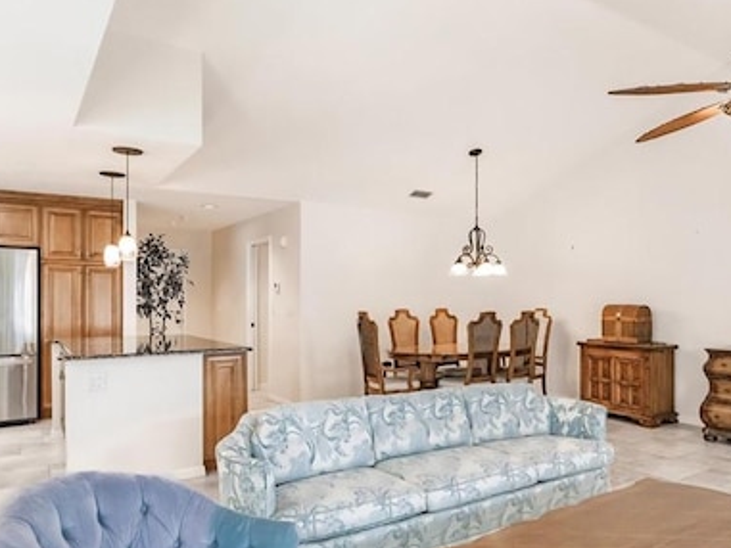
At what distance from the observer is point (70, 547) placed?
1719 mm

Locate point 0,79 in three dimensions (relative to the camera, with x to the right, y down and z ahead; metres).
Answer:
(-1.78, -0.96, 3.32)

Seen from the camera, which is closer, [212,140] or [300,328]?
[212,140]

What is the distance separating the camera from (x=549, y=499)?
303cm

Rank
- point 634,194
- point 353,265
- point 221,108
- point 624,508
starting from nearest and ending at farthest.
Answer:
point 624,508, point 221,108, point 634,194, point 353,265

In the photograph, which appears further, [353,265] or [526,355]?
[353,265]

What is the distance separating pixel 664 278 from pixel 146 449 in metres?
5.14

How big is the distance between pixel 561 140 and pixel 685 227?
163cm

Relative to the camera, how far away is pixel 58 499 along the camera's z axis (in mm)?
1811

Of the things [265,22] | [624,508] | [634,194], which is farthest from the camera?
[634,194]

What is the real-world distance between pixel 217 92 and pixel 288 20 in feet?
3.30

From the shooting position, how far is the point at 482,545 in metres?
2.05

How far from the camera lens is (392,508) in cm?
257

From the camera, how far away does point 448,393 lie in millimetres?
3516

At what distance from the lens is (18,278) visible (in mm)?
6466

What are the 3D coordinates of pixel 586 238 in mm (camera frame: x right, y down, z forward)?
(2682, -430, 6918)

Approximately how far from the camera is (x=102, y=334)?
6899mm

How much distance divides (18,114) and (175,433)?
2247 millimetres

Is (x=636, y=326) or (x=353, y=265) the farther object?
(x=353, y=265)

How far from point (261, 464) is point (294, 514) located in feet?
0.81

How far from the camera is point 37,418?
658 centimetres

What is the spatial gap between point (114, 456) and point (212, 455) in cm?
65

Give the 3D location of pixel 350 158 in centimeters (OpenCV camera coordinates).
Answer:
(-12, -119, 630)
